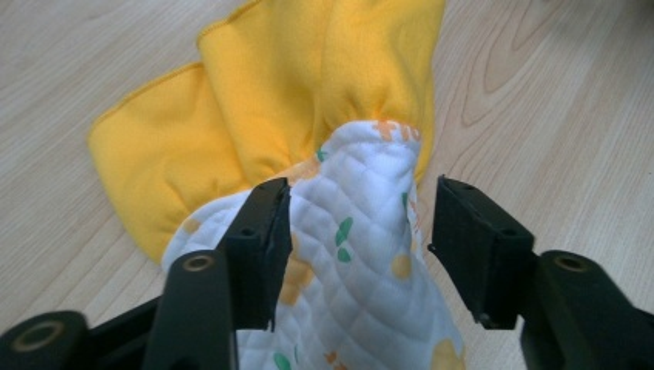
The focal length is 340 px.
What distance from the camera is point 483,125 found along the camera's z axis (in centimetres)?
19.3

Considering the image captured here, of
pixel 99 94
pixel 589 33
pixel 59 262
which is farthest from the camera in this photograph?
pixel 589 33

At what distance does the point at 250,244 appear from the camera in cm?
6.9

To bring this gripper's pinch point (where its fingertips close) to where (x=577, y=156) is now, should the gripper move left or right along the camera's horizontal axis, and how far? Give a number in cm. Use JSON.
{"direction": "right", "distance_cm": 13.4}

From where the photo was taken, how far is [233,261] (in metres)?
0.070

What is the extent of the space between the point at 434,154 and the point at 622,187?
0.107 metres

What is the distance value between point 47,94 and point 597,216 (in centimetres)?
31.2

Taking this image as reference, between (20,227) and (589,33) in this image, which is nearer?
(20,227)

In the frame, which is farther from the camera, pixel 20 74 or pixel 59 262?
pixel 20 74

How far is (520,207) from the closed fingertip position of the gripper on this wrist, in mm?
116

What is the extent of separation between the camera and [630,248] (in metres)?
0.175

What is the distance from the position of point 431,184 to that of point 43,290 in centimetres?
19.8

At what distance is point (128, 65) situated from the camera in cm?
19.4

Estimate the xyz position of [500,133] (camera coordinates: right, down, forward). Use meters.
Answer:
(0.101, -0.029, 0.192)

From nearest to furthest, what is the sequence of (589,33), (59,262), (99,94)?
(59,262)
(99,94)
(589,33)

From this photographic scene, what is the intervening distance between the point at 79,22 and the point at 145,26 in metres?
0.040

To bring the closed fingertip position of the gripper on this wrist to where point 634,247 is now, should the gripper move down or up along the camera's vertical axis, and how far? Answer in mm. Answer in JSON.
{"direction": "down", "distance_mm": 27}

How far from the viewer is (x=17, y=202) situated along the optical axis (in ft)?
0.550

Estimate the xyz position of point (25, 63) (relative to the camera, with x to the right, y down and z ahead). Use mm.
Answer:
(-173, -69, 191)

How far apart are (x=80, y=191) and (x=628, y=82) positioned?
0.324m

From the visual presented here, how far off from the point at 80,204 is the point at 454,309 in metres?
0.194

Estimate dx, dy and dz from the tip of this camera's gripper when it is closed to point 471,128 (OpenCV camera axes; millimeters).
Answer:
(73, -39, 79)

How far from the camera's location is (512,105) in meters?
0.198

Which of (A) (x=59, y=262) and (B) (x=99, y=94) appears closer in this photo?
(A) (x=59, y=262)

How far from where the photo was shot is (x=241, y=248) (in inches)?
2.74

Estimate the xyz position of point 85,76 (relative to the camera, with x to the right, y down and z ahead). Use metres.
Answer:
(-0.138, -0.062, 0.191)

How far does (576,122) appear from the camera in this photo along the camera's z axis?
0.196 meters
